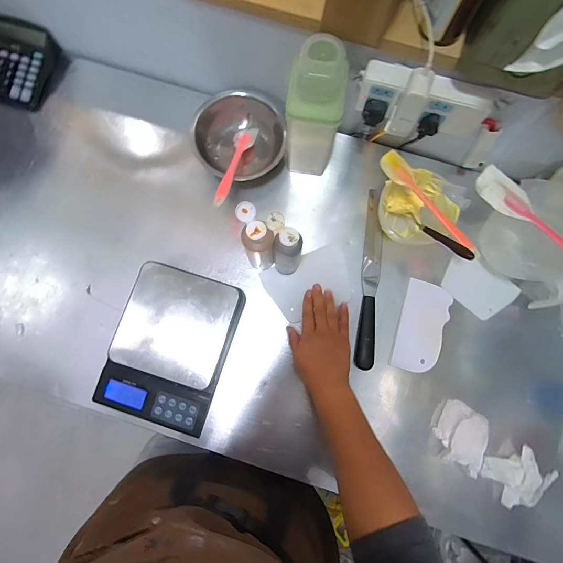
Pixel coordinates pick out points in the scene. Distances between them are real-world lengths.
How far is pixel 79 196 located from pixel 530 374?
107.4cm

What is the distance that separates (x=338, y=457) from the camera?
40.0 cm

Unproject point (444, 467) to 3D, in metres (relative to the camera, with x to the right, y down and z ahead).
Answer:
(0.517, 0.592, 1.033)

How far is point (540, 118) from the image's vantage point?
1.547 feet

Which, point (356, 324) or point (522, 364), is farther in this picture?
point (522, 364)

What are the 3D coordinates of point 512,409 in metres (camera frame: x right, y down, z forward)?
(0.580, 0.321, 0.815)

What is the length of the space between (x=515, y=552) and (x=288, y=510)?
60.9 centimetres

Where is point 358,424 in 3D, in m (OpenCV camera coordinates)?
(0.101, 0.187, 0.424)

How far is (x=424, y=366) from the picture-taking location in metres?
0.536

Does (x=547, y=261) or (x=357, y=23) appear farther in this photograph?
(x=547, y=261)

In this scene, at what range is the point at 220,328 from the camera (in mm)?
507

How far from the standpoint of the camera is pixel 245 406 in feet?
2.592

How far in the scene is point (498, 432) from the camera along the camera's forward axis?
2.774 ft

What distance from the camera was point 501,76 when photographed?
0.394 metres

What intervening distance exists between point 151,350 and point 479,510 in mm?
929

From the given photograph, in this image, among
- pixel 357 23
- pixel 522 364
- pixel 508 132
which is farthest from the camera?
pixel 522 364

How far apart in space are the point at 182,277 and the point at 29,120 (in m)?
0.443

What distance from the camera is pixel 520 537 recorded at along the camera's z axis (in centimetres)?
70.0

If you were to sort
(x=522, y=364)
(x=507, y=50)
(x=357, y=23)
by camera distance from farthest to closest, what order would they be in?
(x=522, y=364)
(x=357, y=23)
(x=507, y=50)

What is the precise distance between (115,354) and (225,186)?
0.311m

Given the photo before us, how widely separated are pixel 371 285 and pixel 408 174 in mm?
187

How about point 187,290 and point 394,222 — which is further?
point 394,222

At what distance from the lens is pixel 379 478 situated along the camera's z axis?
14.65 inches
